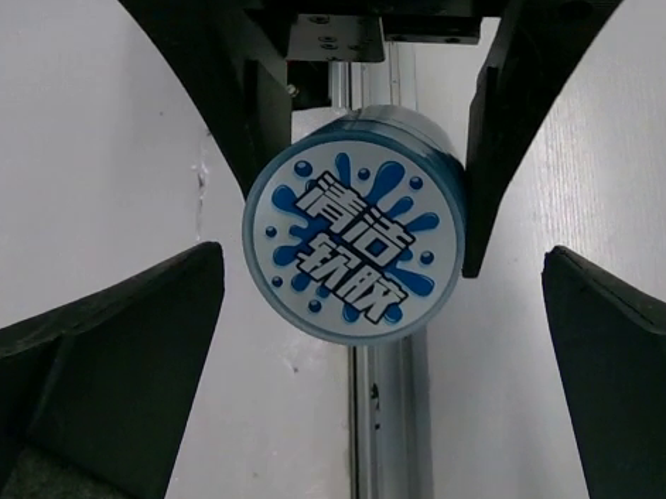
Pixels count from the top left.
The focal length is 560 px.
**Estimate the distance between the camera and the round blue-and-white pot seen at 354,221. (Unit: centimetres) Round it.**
16 cm

